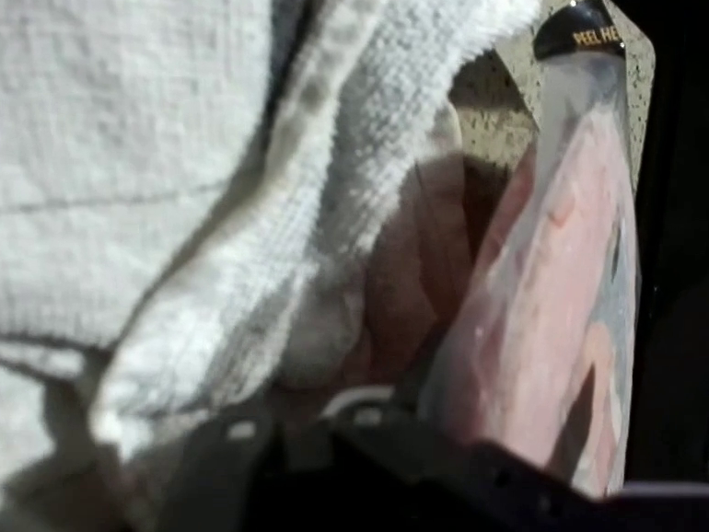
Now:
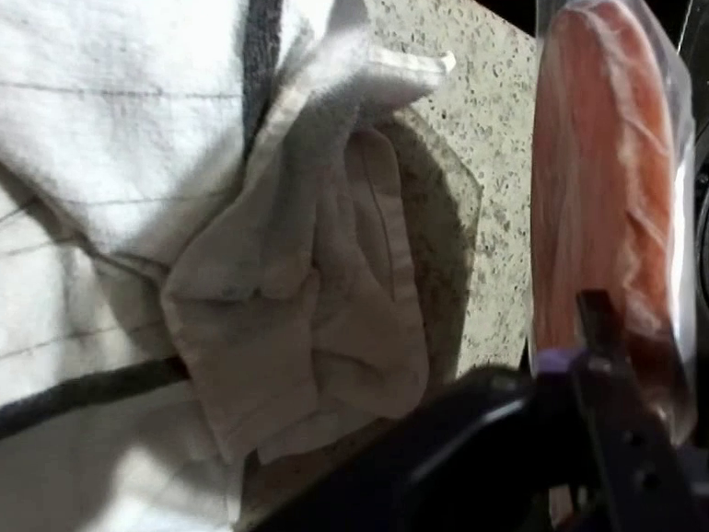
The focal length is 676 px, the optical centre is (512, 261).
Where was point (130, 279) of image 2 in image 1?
[17, 385]
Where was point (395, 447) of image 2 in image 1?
on the gripper
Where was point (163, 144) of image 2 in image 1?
[93, 72]
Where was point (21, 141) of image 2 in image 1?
out of view
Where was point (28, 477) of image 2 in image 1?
out of view
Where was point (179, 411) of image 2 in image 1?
out of view
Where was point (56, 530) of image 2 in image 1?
out of view
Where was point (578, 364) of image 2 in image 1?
on the gripper
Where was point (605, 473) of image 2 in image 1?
on the gripper
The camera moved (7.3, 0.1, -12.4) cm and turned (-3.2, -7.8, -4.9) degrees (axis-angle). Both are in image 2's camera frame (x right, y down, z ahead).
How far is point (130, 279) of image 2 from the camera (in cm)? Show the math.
Same point in image 1: (17, 385)
Lens distortion: small
Without the rotation = (17, 385) rotated by (3.2, 7.8, 4.9) degrees = (143, 303)
Parallax in y = 303 − 279 = 24 px
Pixels from centre = 303 − 261 = 42 px
Depth = (focal length × move down − pixels from centre × move ahead) / parallax = (676 × 0.1 − 42 × (-12.4)) / 24 = (67.6 − (-520.8)) / 24 = 588.4 / 24 = 24.5 cm
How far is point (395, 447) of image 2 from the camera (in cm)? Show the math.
Same point in image 1: it moves with the camera, so can't triangulate
Depth by eye ≈ 10.2 cm
